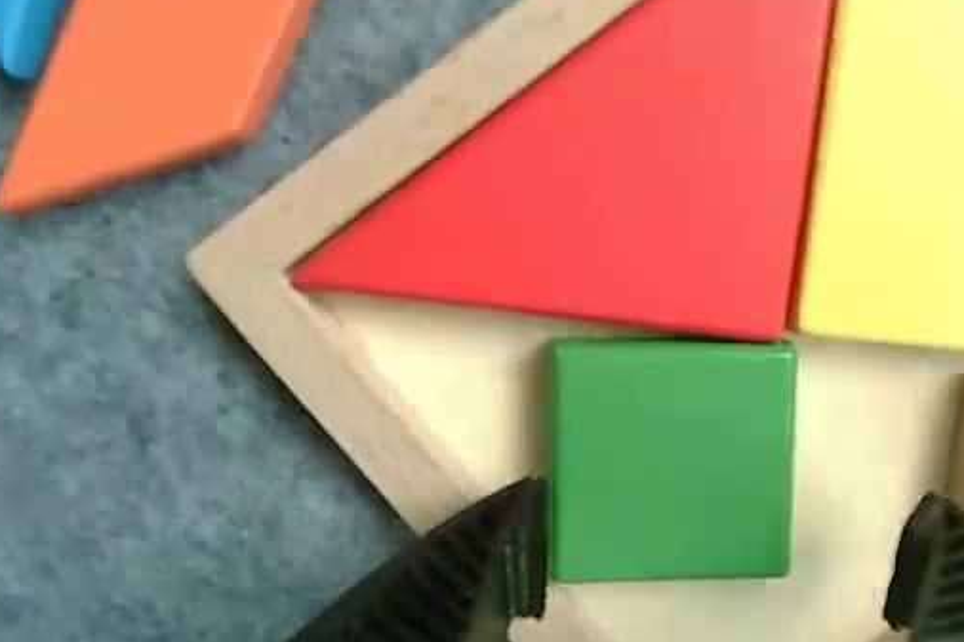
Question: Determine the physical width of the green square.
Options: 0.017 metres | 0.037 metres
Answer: 0.037 metres

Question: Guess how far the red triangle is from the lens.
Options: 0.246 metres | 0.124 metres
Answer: 0.124 metres

